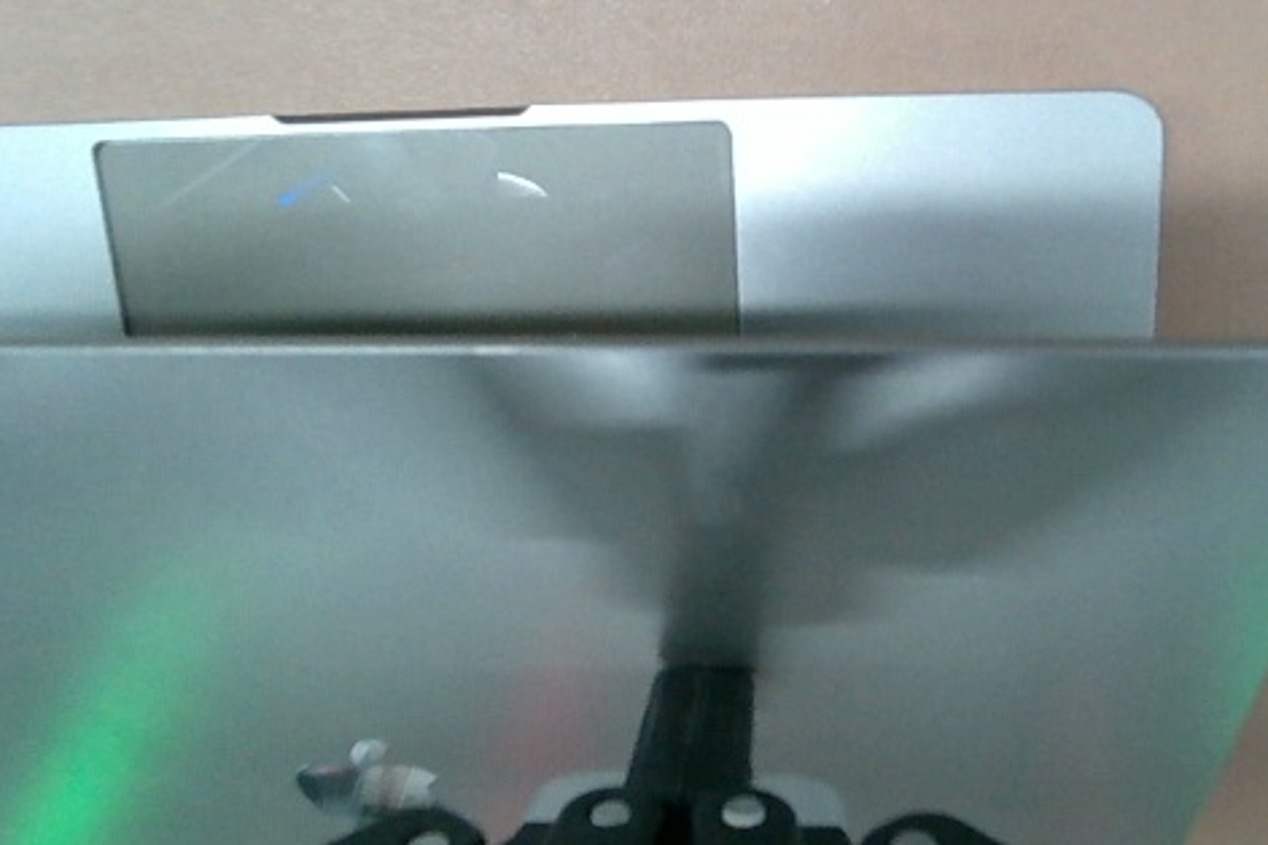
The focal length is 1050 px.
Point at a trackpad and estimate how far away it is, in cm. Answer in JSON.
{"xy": [418, 219], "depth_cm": 21.7}
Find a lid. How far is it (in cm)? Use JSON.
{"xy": [391, 542], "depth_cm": 14.7}
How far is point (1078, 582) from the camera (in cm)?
14.3
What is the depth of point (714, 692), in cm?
15.0
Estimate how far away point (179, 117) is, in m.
0.22
